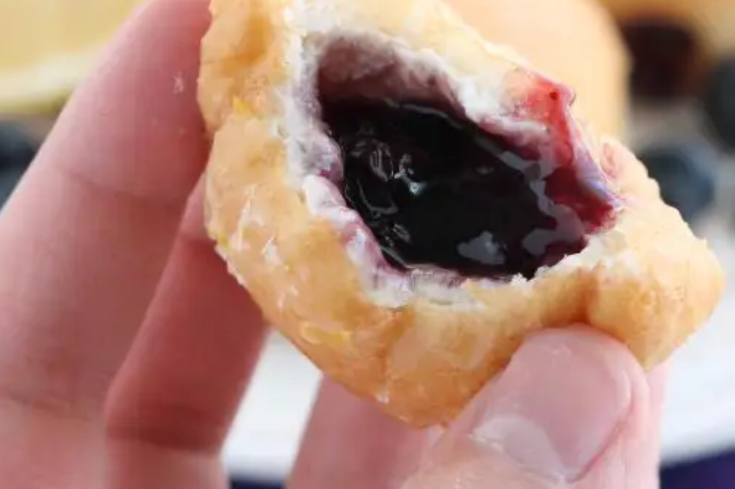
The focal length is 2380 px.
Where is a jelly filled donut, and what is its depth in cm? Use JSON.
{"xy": [420, 183], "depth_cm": 23.4}
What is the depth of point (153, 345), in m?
0.284
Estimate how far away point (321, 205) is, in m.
0.227
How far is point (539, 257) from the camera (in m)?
0.228
